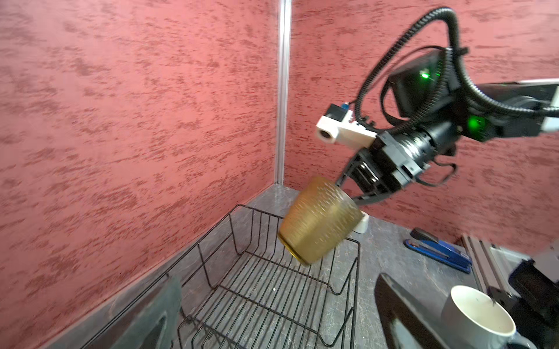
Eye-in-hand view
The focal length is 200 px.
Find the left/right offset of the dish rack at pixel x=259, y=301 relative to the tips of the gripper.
41 mm to the left.
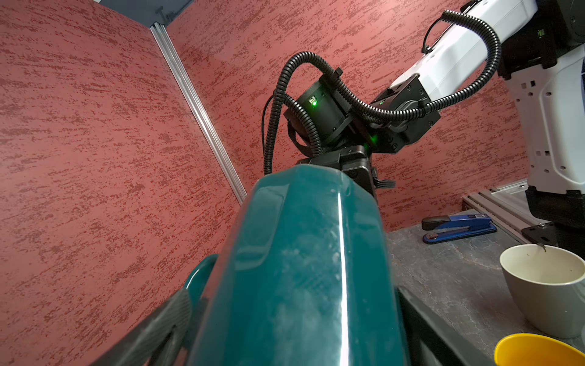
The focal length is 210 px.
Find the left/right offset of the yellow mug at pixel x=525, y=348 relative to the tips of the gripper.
274 mm to the right.
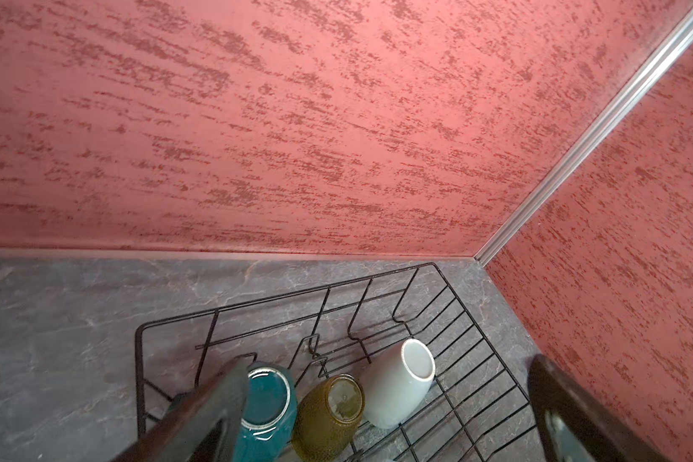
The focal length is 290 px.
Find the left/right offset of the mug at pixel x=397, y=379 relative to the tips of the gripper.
12 mm to the right.
